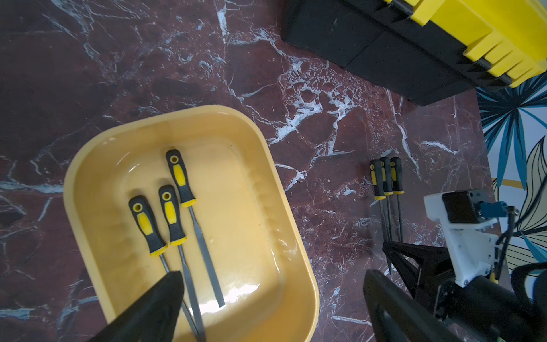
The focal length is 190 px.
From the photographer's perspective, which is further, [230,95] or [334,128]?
[334,128]

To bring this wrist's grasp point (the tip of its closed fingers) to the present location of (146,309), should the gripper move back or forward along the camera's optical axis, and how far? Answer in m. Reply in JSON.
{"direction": "back", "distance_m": 0.026}

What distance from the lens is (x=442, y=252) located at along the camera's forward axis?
9.33 inches

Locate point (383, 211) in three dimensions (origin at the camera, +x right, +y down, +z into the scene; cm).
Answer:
(19.5, 6.7, 33.6)

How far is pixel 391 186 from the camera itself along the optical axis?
329mm

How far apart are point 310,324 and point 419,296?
13.7 centimetres

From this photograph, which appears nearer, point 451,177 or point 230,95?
point 230,95

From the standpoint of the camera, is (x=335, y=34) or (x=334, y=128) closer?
(x=335, y=34)

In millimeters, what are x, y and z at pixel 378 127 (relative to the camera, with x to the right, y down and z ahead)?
(196, -75, 355)

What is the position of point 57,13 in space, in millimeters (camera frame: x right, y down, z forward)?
(-226, -154, 201)

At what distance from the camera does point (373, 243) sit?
320 mm

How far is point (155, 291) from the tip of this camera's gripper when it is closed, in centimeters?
5.1

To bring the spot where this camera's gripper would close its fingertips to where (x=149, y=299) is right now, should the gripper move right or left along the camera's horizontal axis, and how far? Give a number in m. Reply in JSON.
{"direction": "left", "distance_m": 0.047}

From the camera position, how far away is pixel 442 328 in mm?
60

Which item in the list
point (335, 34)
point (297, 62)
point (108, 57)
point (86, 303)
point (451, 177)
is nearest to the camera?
point (86, 303)

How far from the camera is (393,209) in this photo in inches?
13.64

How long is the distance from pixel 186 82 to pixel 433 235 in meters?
0.50

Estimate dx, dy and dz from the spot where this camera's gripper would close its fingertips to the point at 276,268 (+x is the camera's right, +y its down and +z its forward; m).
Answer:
(0.004, 0.069, 0.153)

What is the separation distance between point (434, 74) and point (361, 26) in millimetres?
157

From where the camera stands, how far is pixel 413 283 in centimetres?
25.2

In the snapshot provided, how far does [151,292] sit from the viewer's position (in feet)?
0.25

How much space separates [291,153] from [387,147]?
201mm

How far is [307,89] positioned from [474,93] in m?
0.51

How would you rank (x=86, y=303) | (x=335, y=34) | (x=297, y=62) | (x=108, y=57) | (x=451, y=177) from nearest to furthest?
(x=86, y=303) → (x=108, y=57) → (x=335, y=34) → (x=297, y=62) → (x=451, y=177)

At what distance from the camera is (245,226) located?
0.797 ft

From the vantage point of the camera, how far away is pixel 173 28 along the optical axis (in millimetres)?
242

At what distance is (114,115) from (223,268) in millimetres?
203
